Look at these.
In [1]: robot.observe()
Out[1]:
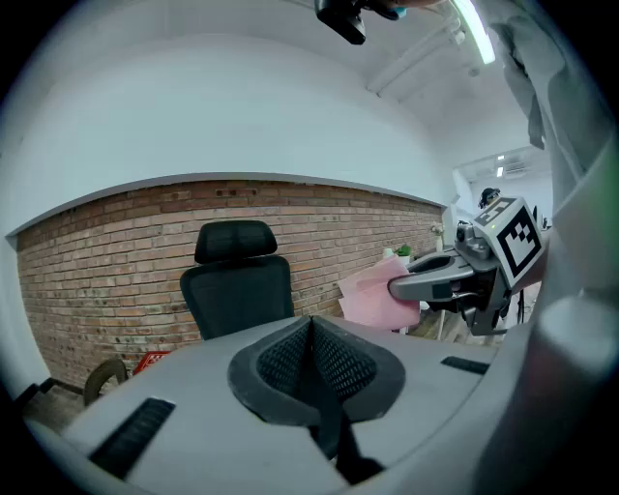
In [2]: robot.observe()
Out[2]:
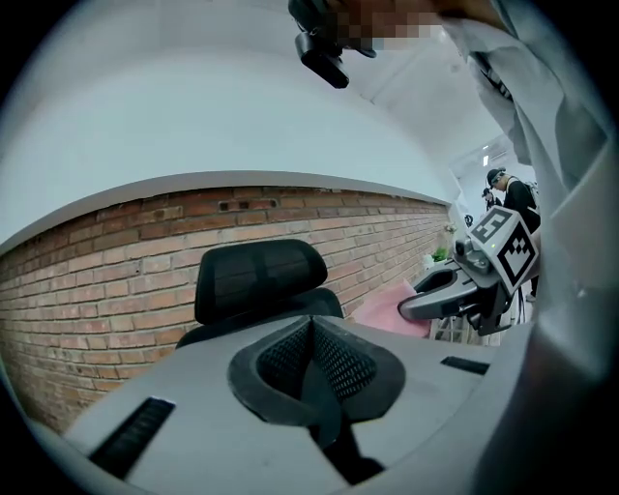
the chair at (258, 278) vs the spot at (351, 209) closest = chair at (258, 278)
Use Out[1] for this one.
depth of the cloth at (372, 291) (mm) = 188
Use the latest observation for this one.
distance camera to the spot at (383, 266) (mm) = 844
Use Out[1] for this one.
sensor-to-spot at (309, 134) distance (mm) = 797
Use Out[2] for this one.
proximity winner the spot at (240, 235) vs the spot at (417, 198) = spot at (240, 235)
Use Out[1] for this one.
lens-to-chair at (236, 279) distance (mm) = 658
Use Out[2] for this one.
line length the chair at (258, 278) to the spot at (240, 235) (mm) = 248
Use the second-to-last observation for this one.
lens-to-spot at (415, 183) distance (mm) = 1408
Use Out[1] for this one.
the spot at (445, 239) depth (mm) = 2247
